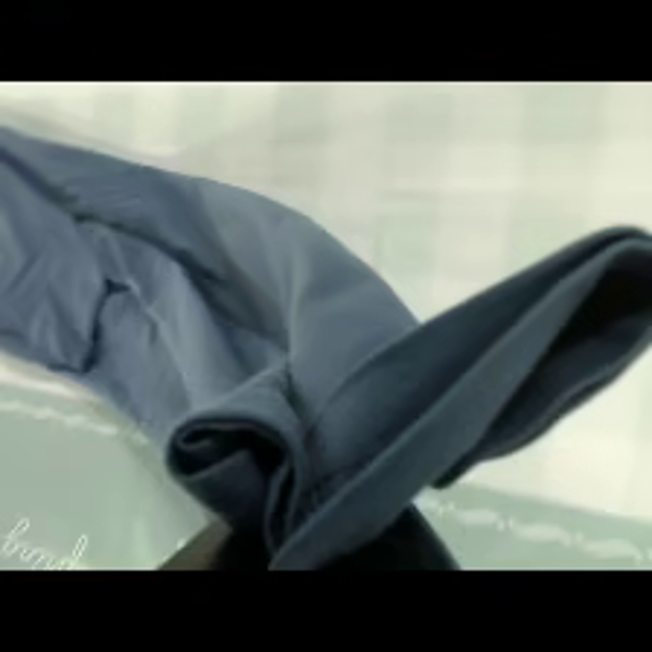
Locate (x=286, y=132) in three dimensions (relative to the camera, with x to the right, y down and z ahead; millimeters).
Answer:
(2, -152, 442)

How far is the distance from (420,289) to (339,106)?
129 mm

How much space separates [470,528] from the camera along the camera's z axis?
0.40m

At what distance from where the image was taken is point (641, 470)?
0.35 m

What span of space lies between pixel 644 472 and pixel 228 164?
0.32m

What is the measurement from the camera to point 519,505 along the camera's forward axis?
1.250 ft

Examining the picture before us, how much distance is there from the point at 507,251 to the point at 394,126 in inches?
4.10

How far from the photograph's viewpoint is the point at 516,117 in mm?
374

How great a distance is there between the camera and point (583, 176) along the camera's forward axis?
1.181 ft

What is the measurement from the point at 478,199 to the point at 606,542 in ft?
0.66

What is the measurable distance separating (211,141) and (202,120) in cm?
1.6

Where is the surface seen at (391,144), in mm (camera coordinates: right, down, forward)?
(66, -134, 409)

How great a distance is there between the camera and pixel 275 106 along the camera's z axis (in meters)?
0.44

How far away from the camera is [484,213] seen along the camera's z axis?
1.264 ft

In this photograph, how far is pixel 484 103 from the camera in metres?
0.38

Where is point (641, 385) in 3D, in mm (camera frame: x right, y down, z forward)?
(188, 12, 350)

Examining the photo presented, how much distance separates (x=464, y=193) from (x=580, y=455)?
16.2 centimetres

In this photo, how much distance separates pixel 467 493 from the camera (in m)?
0.40
